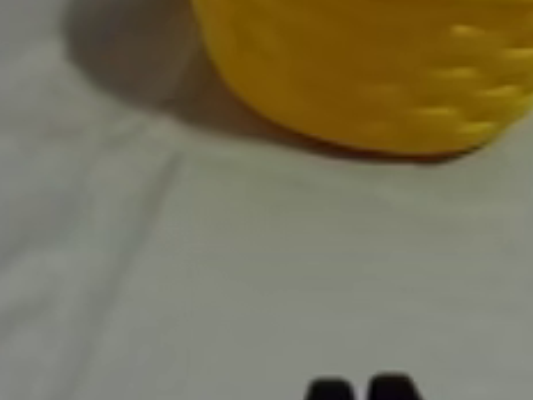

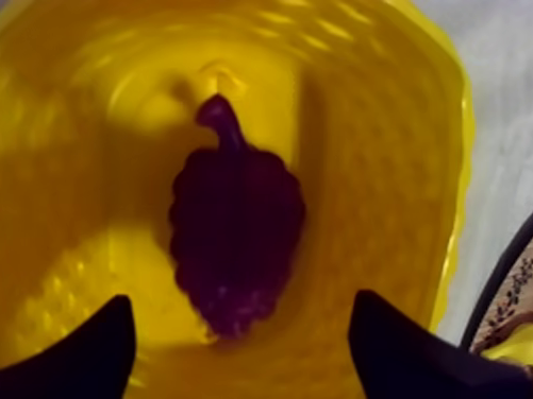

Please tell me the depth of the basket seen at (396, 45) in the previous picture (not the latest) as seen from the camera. 311 millimeters
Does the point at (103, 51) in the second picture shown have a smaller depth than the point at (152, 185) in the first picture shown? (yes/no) yes
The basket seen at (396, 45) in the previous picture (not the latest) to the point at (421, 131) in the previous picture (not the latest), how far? 53 millimeters
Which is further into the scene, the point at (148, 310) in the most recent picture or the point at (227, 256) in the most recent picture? the point at (148, 310) in the most recent picture
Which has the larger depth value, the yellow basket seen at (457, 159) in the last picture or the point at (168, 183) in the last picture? the point at (168, 183) in the last picture
